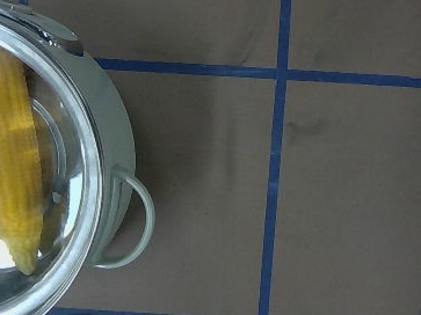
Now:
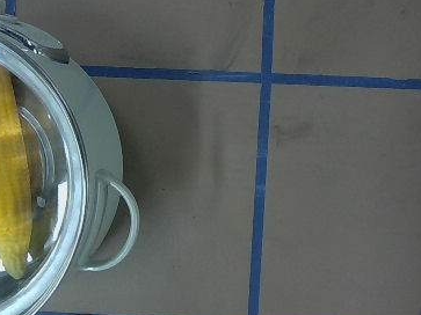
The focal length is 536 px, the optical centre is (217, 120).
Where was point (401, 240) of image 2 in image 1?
[415, 240]
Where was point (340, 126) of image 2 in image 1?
[355, 124]
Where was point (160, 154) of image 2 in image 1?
[172, 150]
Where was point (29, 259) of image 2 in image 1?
[39, 255]
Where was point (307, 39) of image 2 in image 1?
[324, 36]
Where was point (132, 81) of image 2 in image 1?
[145, 75]
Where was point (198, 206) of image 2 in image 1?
[210, 203]
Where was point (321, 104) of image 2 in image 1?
[337, 102]
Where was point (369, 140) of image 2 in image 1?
[384, 139]
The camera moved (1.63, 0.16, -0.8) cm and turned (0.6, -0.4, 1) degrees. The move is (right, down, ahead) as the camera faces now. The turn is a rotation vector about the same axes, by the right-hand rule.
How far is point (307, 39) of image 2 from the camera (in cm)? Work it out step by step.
In image 1: (324, 36)
Lens distortion: small
Without the rotation = (324, 36) rotated by (-0.6, 0.4, -1) degrees = (326, 40)
Parallax in x = 326 - 307 = 19 px
Pixels from centre = 326 - 217 = 109 px
Depth = (focal length * move right - pixels from centre * move ahead) / parallax = (536 * 1.63 - 109 * (-0.8)) / 19 = (873.68 - (-87.2)) / 19 = 960.88 / 19 = 50.6 cm
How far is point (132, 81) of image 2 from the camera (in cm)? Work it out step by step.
In image 1: (145, 75)
Lens distortion: small
Without the rotation = (145, 75) rotated by (-0.6, 0.4, -1) degrees = (148, 82)
Parallax in x = 148 - 132 = 16 px
Pixels from centre = 148 - 217 = -69 px
Depth = (focal length * move right - pixels from centre * move ahead) / parallax = (536 * 1.63 - (-69) * (-0.8)) / 16 = (873.68 - 55.2) / 16 = 818.48 / 16 = 51.2 cm
